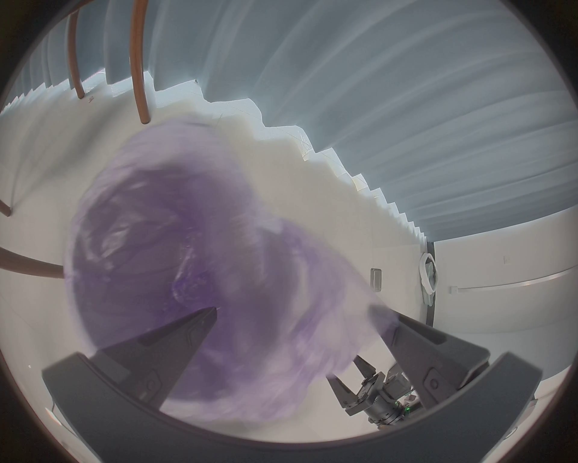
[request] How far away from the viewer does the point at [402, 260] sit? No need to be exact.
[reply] 96 centimeters
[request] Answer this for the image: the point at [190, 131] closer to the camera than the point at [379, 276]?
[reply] yep
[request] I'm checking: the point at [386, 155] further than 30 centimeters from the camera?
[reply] yep
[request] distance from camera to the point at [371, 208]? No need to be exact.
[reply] 79 centimeters
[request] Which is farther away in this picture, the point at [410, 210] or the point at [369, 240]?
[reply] the point at [410, 210]
